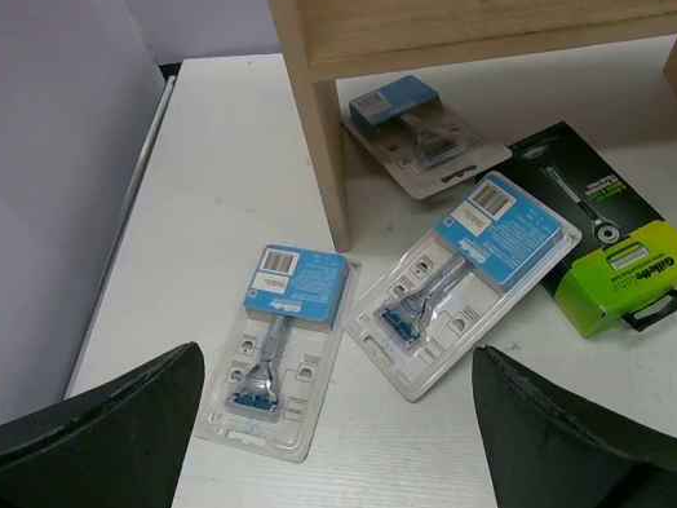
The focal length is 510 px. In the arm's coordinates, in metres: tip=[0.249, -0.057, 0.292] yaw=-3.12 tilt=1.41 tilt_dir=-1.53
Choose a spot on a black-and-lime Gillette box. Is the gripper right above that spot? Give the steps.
Black-and-lime Gillette box: at (624, 270)
Where the gripper would land: (390, 499)
Gap right in the image ≈ 0.193 m
Gap up in the image ≈ 0.162 m
Image right, in the arm's axes = (cos(yaw), sin(yaw)) = (cos(-3.12), sin(-3.12)) = (-1.000, -0.022)
Image up, in the arm's axes = (-sin(yaw), cos(yaw)) = (0.022, -1.000)
Move = gap right × image right + gap up × image up = 0.193 × (-1.000, -0.022) + 0.162 × (0.022, -1.000) = (-0.189, -0.166) m
Goal = tip + move = (0.249, -0.057) + (-0.189, -0.166) = (0.060, -0.223) m
Distance to move = √((-0.189)² + (-0.166)²) = 0.252 m
Lined up (within 0.02 m)? 0.252 ≥ 0.02, so no
